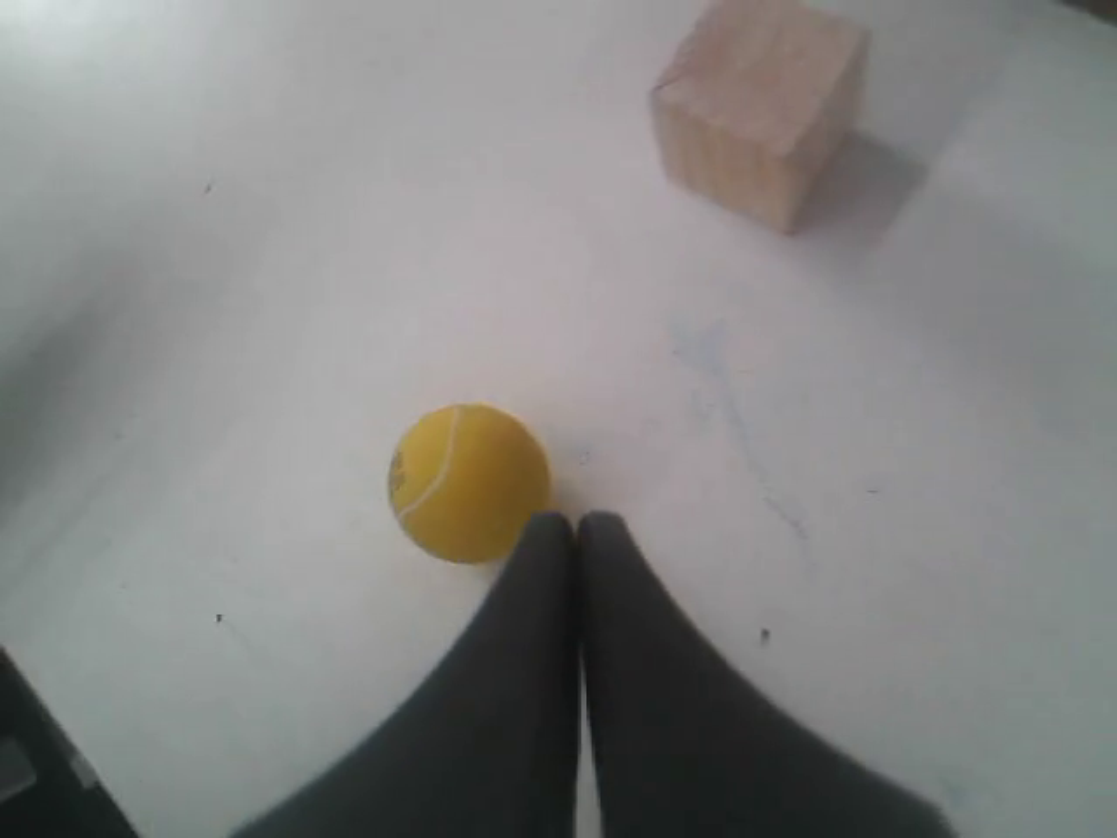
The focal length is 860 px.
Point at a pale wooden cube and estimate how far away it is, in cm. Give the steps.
Location: (760, 109)
Opposite edges: (675, 56), (840, 141)
Span in pixels = sqrt((840 - 675)^2 + (141 - 56)^2) = 186 px
Actual span: about 7.7 cm
Depth = focal length * actual span / span in pixels = 860 * 7.7 / 186 = 35.6 cm
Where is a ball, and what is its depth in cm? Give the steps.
Location: (468, 484)
Opposite edges: (415, 543), (517, 421)
Span in pixels = sqrt((517 - 415)^2 + (543 - 421)^2) = 159 px
Actual span: about 5.6 cm
Depth = focal length * actual span / span in pixels = 860 * 5.6 / 159 = 30.3 cm
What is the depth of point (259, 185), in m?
0.44
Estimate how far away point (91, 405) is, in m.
0.41
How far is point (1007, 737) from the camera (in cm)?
29.3
